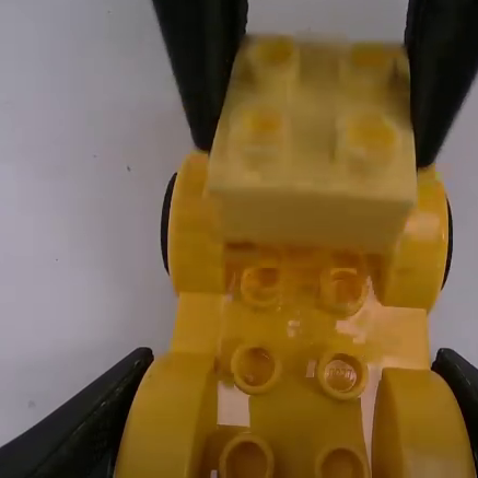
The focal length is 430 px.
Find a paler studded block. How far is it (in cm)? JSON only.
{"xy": [312, 135], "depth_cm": 7.1}
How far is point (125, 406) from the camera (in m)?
0.075
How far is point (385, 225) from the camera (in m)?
0.075
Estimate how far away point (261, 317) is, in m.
0.087
